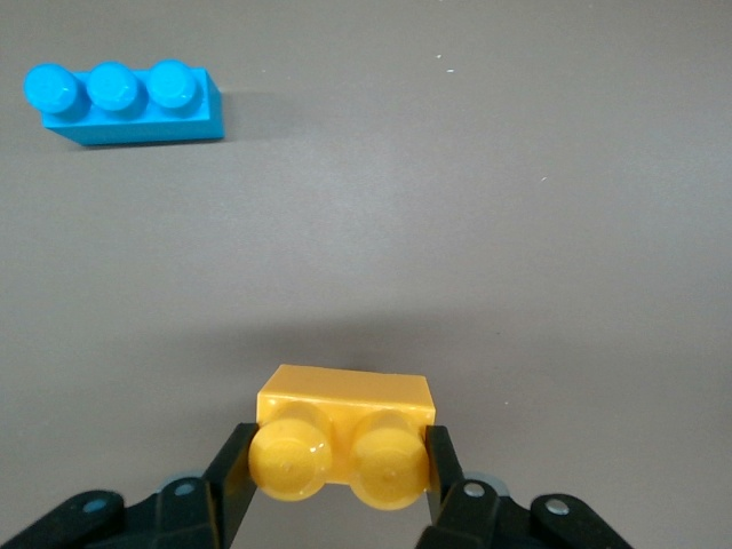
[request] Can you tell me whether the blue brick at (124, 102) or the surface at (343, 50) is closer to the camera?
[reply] The blue brick at (124, 102)
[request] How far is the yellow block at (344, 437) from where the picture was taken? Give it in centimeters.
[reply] ~15 cm
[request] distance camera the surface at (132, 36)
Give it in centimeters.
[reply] ~29 cm
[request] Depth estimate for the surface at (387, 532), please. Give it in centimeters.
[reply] ~32 cm
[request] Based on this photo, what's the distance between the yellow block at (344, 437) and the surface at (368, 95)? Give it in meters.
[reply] ~0.24 m
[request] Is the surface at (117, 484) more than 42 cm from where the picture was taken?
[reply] No
